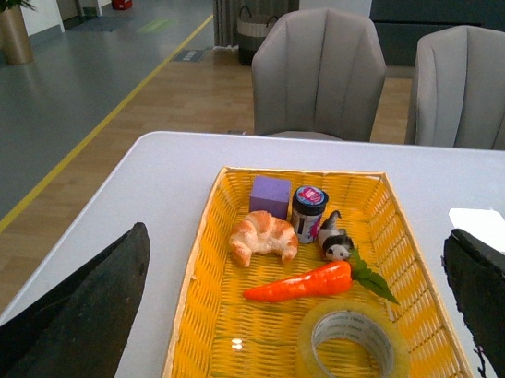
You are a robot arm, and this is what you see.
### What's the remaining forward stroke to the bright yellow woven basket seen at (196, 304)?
197 mm

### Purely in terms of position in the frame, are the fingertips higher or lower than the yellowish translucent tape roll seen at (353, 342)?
Higher

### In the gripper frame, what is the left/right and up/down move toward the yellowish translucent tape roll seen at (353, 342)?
Right by 100 mm and down by 325 mm

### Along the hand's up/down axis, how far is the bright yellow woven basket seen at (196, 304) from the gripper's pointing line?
Down by 272 mm

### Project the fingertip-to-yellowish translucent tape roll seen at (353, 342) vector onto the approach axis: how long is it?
186 mm

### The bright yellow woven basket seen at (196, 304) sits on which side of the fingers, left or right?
Left

